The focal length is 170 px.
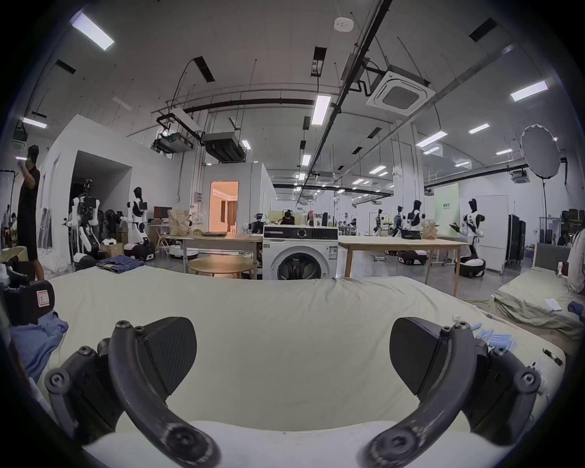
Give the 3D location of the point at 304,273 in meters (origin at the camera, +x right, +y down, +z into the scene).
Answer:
(0.106, 0.333, 1.440)

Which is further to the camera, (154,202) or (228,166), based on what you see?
(228,166)

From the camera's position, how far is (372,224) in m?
6.984

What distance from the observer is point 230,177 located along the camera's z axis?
6.054 meters

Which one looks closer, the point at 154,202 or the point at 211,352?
the point at 211,352

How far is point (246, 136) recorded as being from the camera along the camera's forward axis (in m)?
7.492

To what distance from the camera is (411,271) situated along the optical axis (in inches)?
117.55

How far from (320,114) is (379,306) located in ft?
13.755

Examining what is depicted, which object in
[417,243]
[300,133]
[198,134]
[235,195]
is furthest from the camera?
[300,133]

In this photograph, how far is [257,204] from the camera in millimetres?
6252

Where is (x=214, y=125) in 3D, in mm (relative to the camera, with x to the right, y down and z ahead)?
(-3291, -4560, 5919)

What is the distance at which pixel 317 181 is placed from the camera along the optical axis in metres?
8.198

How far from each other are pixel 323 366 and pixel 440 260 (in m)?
5.049

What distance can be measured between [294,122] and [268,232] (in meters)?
7.025

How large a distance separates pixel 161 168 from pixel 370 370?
6.623m

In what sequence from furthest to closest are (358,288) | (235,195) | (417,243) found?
1. (235,195)
2. (417,243)
3. (358,288)

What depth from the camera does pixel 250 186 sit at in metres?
6.148

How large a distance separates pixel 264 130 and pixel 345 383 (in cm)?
862.9

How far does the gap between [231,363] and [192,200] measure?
635.8 cm

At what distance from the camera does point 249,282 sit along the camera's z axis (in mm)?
826

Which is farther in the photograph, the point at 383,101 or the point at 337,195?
the point at 337,195

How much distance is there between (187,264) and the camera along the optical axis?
1.571 metres

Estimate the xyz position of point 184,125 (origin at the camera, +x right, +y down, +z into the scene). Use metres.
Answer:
(-3.061, -3.077, 3.682)
